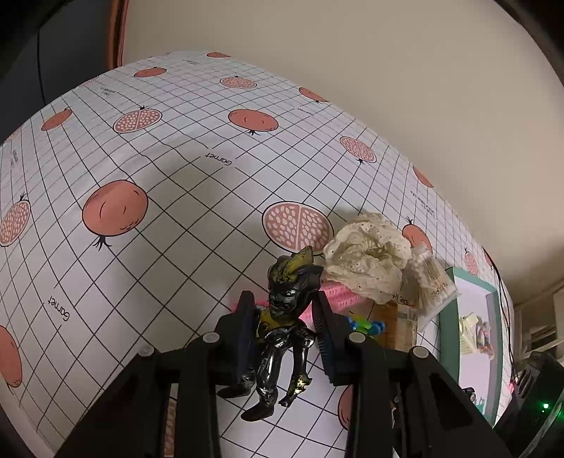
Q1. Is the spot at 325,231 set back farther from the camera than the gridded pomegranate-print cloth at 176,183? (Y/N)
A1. Y

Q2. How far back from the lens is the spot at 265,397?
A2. 9.8 centimeters

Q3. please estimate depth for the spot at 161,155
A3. 19.4 centimeters

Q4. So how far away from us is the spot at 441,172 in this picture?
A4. 38.4 centimeters

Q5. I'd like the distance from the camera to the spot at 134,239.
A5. 14.8 centimeters

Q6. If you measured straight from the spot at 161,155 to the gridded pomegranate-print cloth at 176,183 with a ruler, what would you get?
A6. 4.6 centimeters

